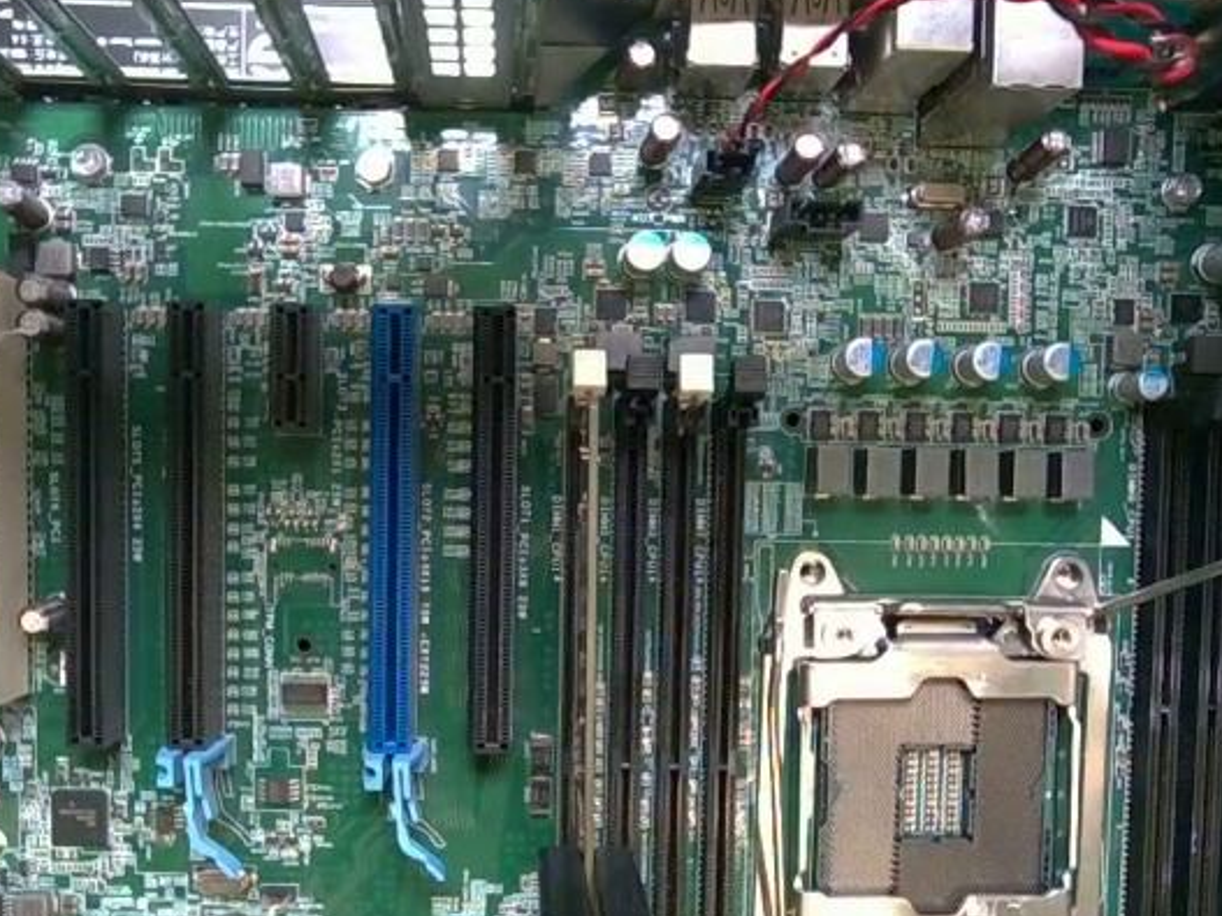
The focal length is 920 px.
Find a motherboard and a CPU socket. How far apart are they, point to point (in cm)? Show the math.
Motherboard: at (374, 504), depth ≈ 18.7 cm
CPU socket: at (935, 743), depth ≈ 19.7 cm
Difference across the image ≈ 13.1 cm
Depth difference = 19.7 - 18.7 = 1.0 cm
Straight-line distance = sqrt(difference across the image^2 + depth difference^2) = sqrt(13.1^2 + 1.0^2) = 13.1 cm
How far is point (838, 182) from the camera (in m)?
0.190
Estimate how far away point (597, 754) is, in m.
0.195
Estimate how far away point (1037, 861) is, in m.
0.199
